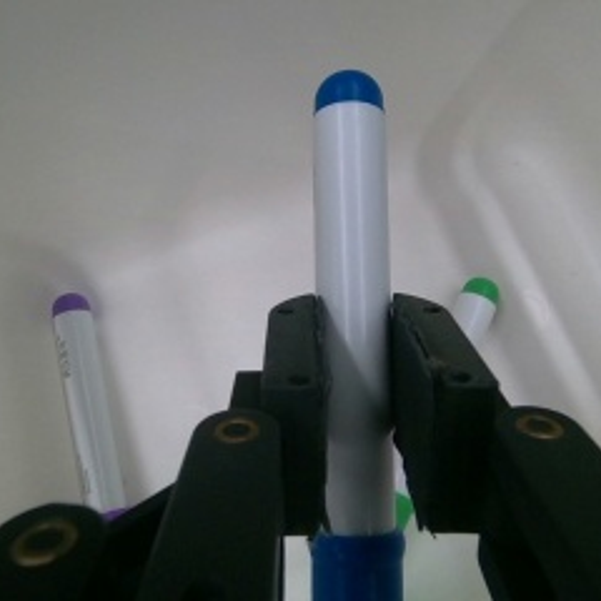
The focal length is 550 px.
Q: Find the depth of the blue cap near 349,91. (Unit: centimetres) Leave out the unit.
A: 9.6
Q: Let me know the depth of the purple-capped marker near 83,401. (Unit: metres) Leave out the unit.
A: 0.209
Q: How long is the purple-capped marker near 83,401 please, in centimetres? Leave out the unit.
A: 8.6
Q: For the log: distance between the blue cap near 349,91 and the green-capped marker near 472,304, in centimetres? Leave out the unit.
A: 14.0
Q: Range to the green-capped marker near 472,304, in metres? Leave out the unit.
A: 0.217
